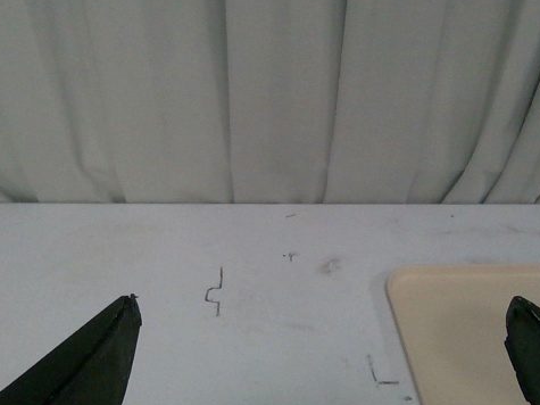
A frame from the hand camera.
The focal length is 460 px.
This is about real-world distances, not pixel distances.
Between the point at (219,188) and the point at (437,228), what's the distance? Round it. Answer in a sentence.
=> It comes to 28 centimeters.
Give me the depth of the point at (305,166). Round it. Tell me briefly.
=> Depth: 56 centimeters.
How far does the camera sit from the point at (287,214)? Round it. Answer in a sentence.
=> The depth is 59 centimeters.
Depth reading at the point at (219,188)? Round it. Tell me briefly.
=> Around 58 centimeters.
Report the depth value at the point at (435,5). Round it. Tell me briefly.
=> 43 centimeters from the camera.
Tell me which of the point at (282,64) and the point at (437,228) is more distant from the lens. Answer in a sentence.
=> The point at (437,228), it's more distant.
